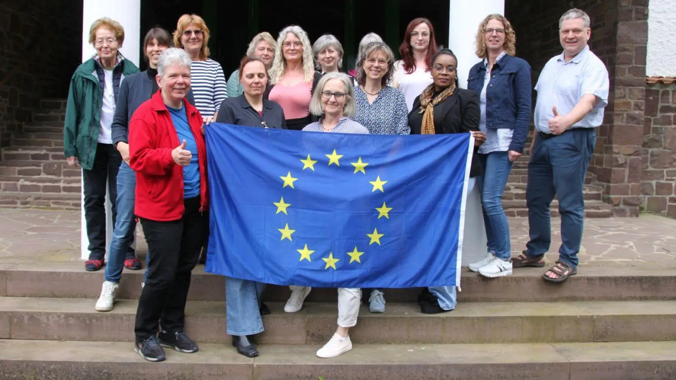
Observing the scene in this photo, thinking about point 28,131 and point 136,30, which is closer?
point 136,30

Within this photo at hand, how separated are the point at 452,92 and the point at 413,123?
0.35m

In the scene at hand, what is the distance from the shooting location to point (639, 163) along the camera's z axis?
8312mm

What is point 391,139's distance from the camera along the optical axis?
12.6 feet

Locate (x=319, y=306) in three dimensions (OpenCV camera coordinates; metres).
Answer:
(-0.13, 0.83, 4.17)

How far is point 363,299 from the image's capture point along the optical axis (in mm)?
4266

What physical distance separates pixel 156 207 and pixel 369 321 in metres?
1.60

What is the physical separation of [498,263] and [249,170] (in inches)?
77.6

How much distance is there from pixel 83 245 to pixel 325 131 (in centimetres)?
228

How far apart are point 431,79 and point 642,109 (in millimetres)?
5279

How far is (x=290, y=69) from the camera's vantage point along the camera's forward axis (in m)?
4.39

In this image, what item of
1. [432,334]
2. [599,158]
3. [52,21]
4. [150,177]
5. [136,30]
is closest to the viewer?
[150,177]

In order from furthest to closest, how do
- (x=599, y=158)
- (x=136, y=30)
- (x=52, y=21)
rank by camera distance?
(x=52, y=21) → (x=599, y=158) → (x=136, y=30)

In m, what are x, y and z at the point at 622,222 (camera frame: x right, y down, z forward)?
(3.72, 0.43, 7.65)

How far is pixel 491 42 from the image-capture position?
4184 mm

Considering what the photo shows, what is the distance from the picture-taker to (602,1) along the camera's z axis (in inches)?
336

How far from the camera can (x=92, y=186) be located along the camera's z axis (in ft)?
14.3

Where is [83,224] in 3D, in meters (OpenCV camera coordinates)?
(-2.02, 0.28, 4.64)

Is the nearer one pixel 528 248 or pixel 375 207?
pixel 375 207

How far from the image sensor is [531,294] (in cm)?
436

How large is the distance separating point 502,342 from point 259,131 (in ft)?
7.20

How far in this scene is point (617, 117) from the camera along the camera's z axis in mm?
8219

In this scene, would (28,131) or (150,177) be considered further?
(28,131)
